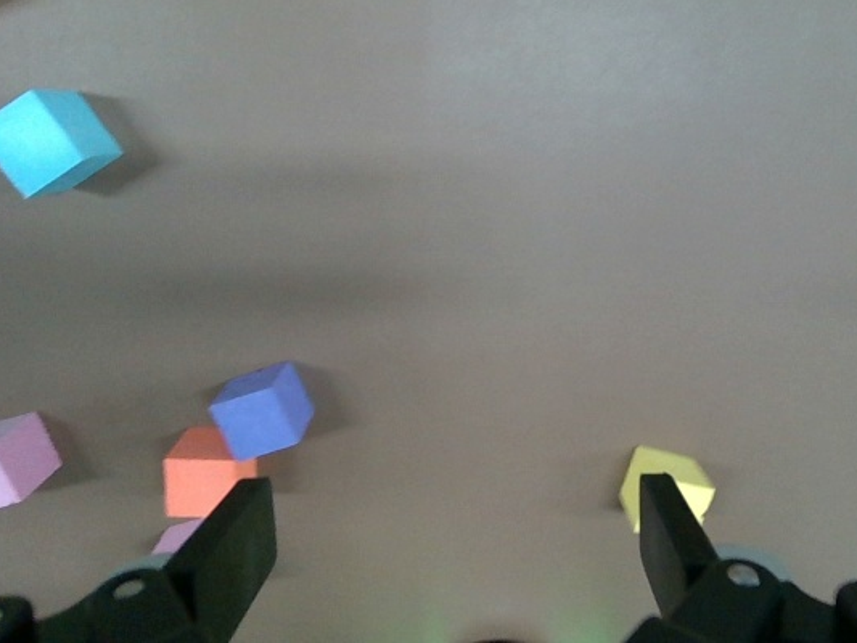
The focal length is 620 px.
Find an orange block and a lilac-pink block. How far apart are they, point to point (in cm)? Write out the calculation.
Orange block: at (200, 466), depth ≈ 54.5 cm
Lilac-pink block: at (18, 450), depth ≈ 55.9 cm
Offset across the image ≈ 17.3 cm
Depth offset = 55.9 - 54.5 = 1.4 cm
Distance = √(offset across the image² + depth offset²) = √(17.3² + 1.4²) = 17.4 cm
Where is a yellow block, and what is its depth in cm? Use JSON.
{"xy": [647, 462], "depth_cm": 62.2}
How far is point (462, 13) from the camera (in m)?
0.52
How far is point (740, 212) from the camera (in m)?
0.58
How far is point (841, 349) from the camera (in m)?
0.62
